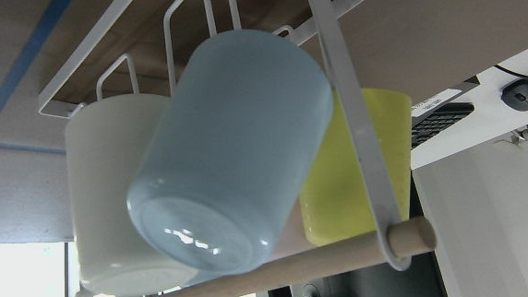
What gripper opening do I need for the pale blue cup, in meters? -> 0.062 metres
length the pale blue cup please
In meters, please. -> 0.099 metres
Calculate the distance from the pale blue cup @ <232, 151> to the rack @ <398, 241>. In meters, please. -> 0.075 metres
